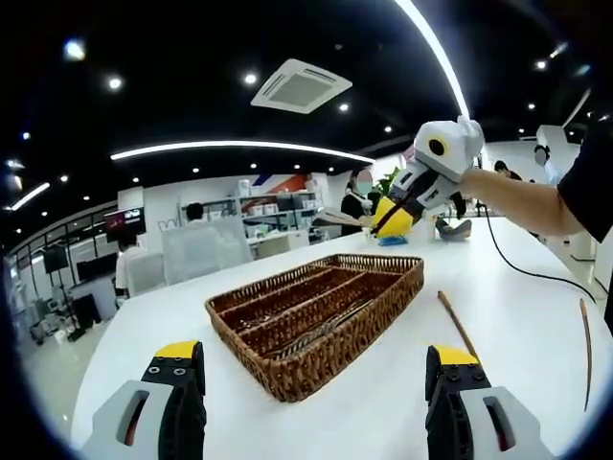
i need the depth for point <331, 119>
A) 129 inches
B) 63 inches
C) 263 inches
A) 129 inches
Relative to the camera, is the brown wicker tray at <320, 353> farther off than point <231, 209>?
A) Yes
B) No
B) No
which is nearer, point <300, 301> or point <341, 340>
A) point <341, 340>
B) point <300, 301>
A) point <341, 340>
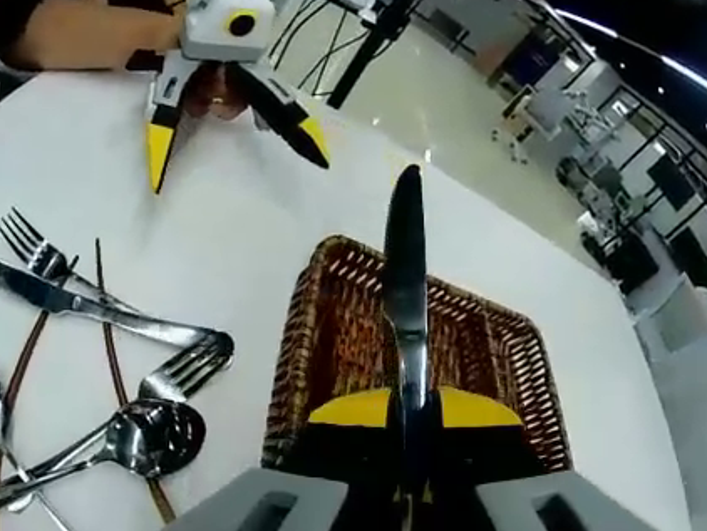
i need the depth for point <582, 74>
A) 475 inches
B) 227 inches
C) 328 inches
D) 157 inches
D) 157 inches
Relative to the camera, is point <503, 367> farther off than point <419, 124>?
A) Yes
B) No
B) No
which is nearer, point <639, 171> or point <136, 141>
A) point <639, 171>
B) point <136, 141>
B) point <136, 141>
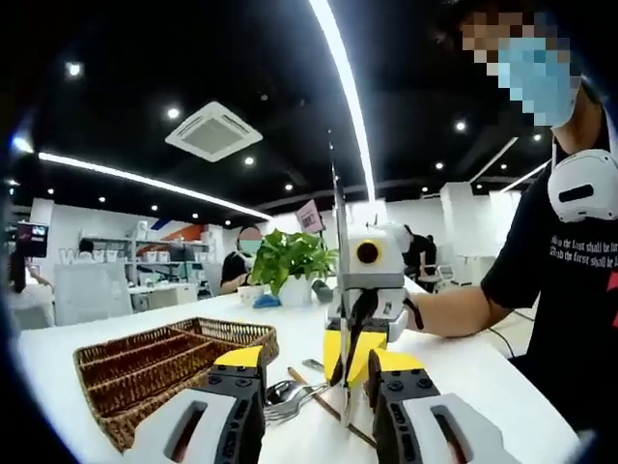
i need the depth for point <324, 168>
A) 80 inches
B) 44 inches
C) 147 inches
C) 147 inches
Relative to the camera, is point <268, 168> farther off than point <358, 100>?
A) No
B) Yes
B) Yes
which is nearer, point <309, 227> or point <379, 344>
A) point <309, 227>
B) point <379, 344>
B) point <379, 344>
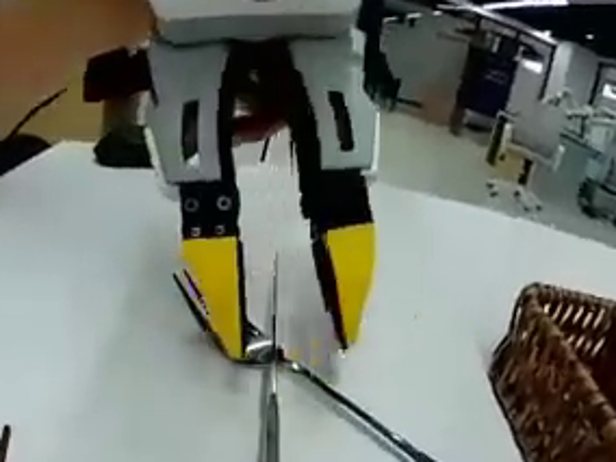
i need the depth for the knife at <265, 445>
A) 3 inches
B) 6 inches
B) 6 inches
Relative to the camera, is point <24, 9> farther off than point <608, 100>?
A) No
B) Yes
A) No
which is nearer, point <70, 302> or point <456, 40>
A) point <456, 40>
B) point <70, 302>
B) point <70, 302>
